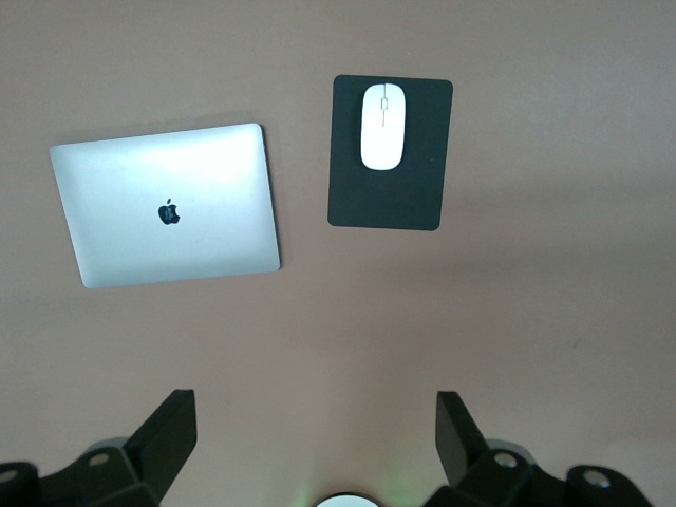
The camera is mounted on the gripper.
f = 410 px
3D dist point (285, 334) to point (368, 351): 133mm
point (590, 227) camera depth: 603mm
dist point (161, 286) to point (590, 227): 655mm
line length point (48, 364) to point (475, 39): 815mm
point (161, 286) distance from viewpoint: 628mm
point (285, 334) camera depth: 645mm
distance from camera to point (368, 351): 651mm
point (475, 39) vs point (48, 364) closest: Point (475, 39)
